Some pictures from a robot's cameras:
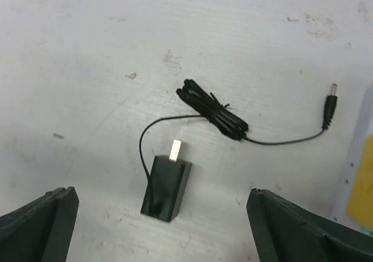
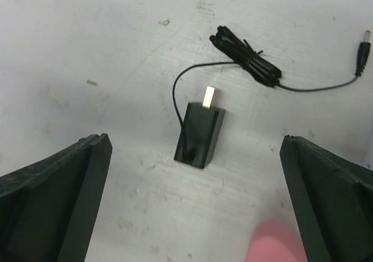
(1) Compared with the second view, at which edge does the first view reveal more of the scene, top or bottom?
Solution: top
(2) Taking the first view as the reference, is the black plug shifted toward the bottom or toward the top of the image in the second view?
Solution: toward the top
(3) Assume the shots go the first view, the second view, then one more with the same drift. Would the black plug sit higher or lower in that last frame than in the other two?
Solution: higher
